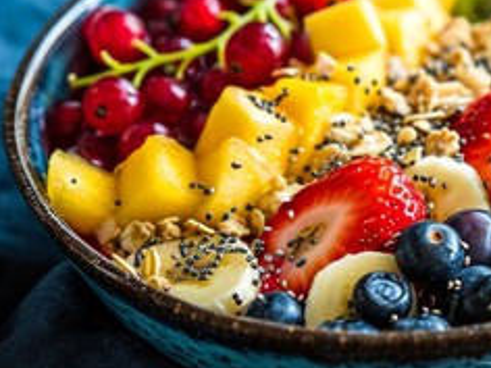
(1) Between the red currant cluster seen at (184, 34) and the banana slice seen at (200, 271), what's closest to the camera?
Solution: The banana slice.
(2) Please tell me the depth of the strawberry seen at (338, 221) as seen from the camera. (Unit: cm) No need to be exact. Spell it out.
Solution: Thirty-nine centimetres.
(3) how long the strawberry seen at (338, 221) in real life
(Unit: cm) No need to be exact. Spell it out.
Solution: Three centimetres.
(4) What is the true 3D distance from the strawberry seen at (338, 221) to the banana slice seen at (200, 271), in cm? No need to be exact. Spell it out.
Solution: Three centimetres.
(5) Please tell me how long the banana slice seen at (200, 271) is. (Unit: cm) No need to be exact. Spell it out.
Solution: Three centimetres.
